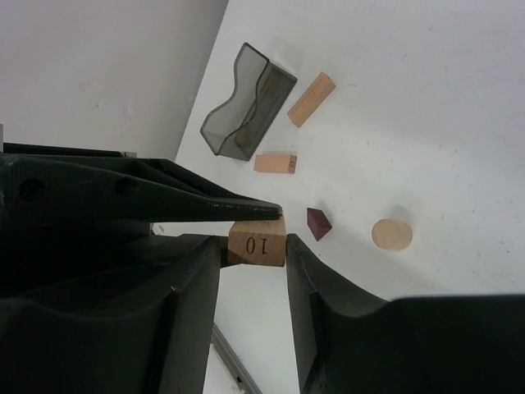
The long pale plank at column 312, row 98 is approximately 1.1 in in width.
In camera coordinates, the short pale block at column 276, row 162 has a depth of 18.4 in.
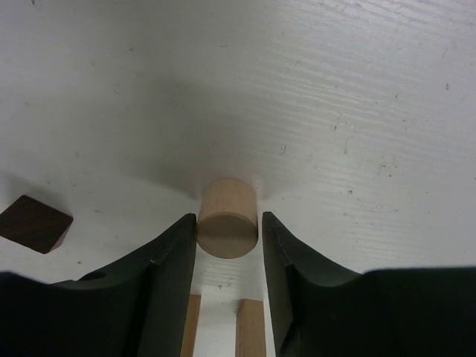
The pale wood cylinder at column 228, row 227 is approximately 1.1 in in width.
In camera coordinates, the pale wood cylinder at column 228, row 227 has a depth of 5.3 in.
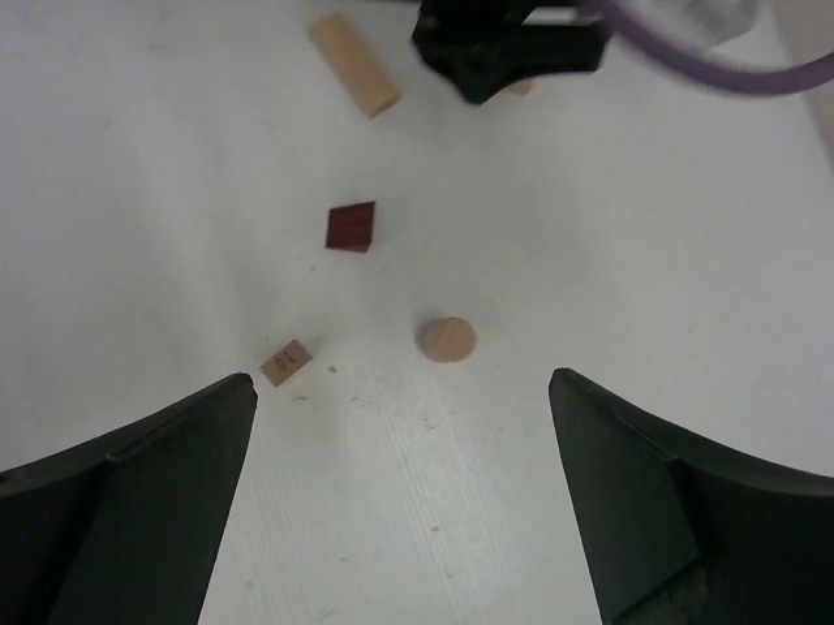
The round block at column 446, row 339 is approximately 1.1 in in width.
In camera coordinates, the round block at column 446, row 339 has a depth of 13.3 in.
